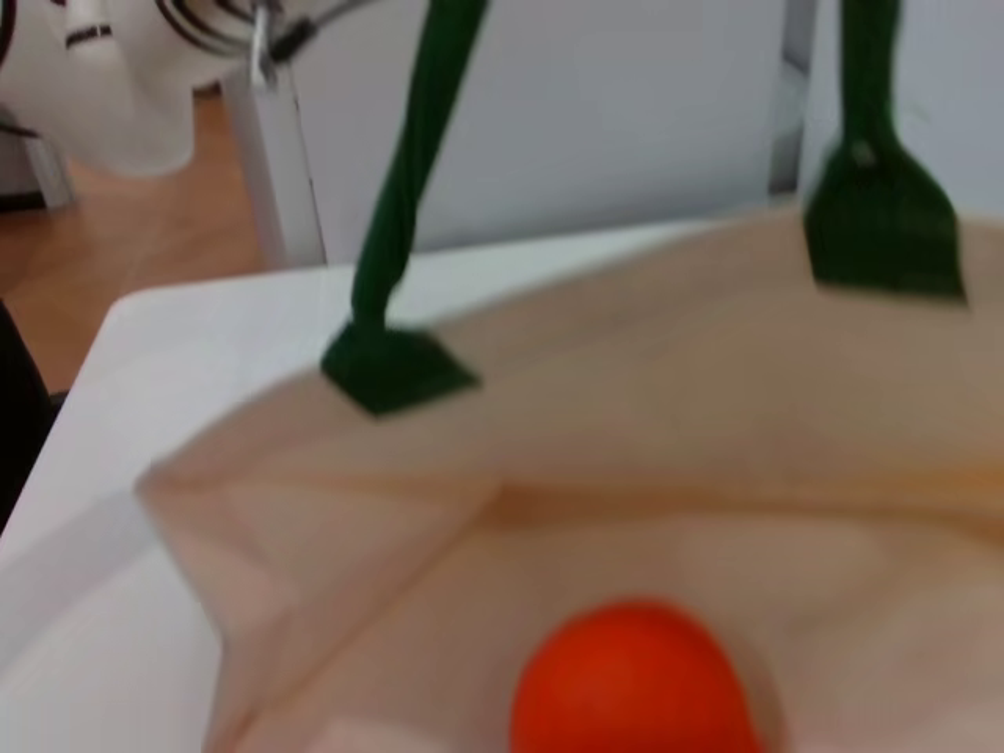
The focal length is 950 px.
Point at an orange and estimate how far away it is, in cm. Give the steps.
Location: (631, 686)
Edges: (521, 676), (738, 676)
Span in pixels = 738 - 521 = 217 px
Physical span ≈ 7.7 cm
Distance from the camera = focal length × physical span / span in pixels = 950 × 7.7 / 217 = 33.7 cm
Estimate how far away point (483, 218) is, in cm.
78.1
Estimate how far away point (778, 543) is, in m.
0.452
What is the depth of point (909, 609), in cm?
41.2
